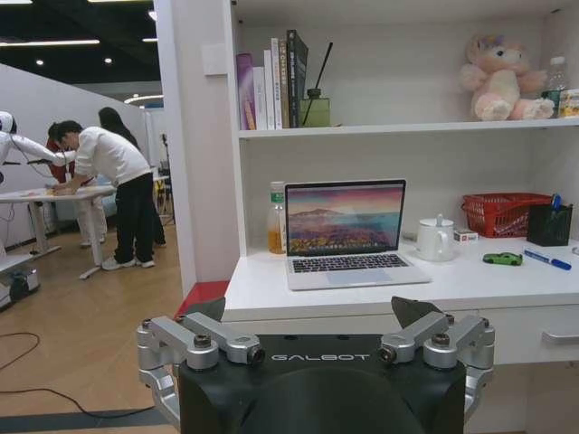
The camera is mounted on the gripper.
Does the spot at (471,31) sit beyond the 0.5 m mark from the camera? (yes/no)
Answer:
yes
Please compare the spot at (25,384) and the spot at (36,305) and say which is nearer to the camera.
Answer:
the spot at (25,384)
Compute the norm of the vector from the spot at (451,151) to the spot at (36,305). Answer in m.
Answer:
2.92 m
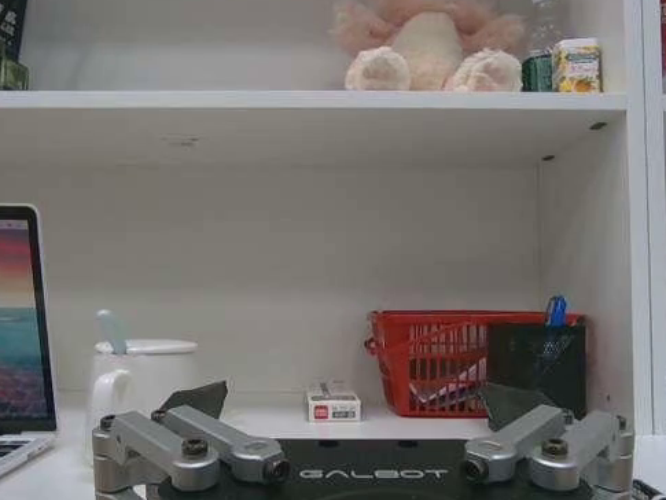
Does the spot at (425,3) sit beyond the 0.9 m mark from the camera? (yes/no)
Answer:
no
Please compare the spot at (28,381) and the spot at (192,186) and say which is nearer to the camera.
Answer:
the spot at (28,381)
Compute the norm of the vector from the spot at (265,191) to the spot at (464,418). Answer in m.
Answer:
0.41 m
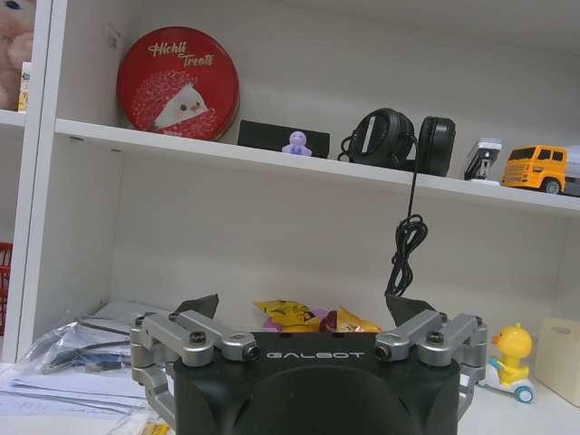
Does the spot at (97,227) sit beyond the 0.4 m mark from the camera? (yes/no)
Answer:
yes
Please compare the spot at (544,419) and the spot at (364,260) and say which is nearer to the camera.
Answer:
the spot at (544,419)
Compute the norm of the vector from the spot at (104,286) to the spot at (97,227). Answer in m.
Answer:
0.14 m
